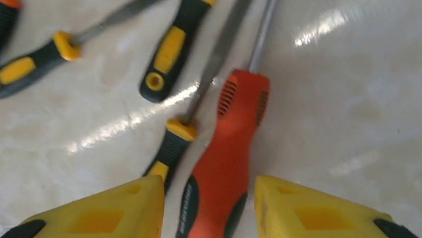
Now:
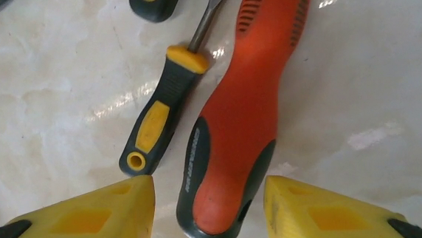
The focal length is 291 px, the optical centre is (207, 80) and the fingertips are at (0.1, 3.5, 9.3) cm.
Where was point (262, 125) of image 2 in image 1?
[236, 183]
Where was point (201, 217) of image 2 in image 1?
out of view
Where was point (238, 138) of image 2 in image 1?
[219, 193]
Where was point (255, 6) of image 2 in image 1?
[230, 98]
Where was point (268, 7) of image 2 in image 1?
[239, 99]
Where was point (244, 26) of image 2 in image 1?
[223, 111]
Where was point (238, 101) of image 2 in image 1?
[219, 165]
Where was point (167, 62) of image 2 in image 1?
[166, 132]
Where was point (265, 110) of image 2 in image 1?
[239, 171]
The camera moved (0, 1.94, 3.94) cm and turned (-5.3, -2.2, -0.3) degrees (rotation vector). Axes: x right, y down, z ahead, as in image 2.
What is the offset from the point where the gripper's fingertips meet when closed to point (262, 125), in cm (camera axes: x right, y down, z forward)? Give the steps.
Match in image 1: (236, 183)
Lens distortion: small
Corrected for the turn = (236, 183) rotated by (5.3, 2.2, 0.3) degrees = (246, 154)
Parallax in y = 154 − 125 = 29 px
Pixels from centre = 154 − 80 = 74 px
Depth = (focal length × move down − pixels from centre × move ahead) / parallax = (291 × 1.94 − 74 × 3.94) / 29 = (564.54 − 291.56) / 29 = 272.98 / 29 = 9.4 cm
Right of the camera = (x − centre x) × depth / focal length = (262 − 207) × 9.4 / 291 = 1.8 cm
Down from the camera = (y − centre y) × depth / focal length = (125 − 80) × 9.4 / 291 = 1.5 cm
From the fingertips = (right, down, depth) − fingertips = (1.8, 1.5, 9.4) − (0.1, 3.5, 9.3) = (1.7, -2.0, 0.1) cm
Between the fingers? no
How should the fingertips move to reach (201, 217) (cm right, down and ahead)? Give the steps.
Match in image 1: out of view, so can't triangulate
Estimated depth ≈ 9.9 cm
Right of the camera = (x − centre x) × depth / focal length = (201 − 207) × 9.9 / 291 = -0.2 cm
Down from the camera = (y − centre y) × depth / focal length = (217 − 80) × 9.9 / 291 = 4.7 cm
From the fingertips = (right, down, depth) − fingertips = (-0.2, 4.7, 9.9) − (0.1, 3.5, 9.3) = (-0.3, 1.2, 0.6) cm
Between the fingers? maybe
